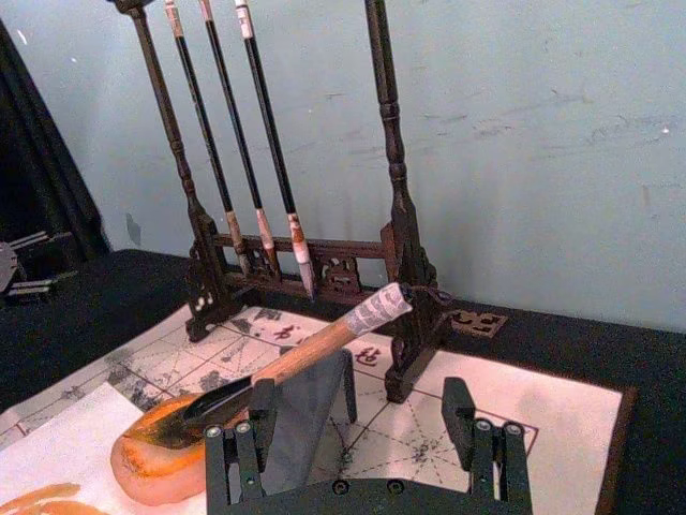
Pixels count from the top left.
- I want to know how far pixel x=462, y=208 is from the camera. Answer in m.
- 0.399 m
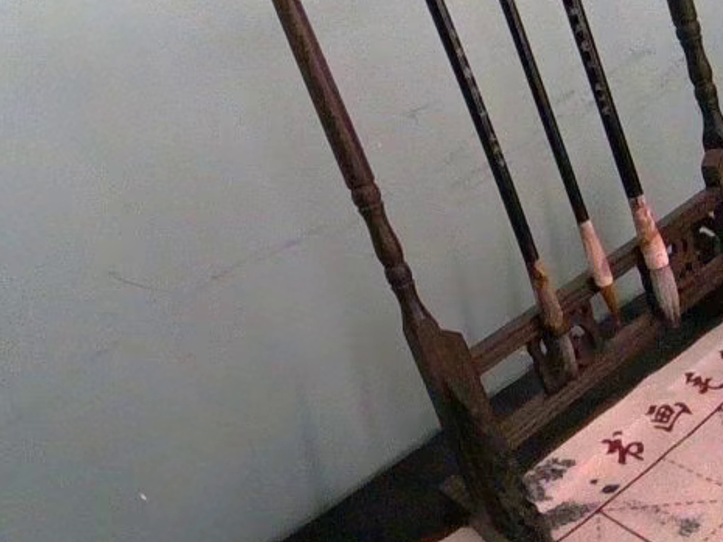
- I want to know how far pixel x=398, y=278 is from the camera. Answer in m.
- 0.240 m
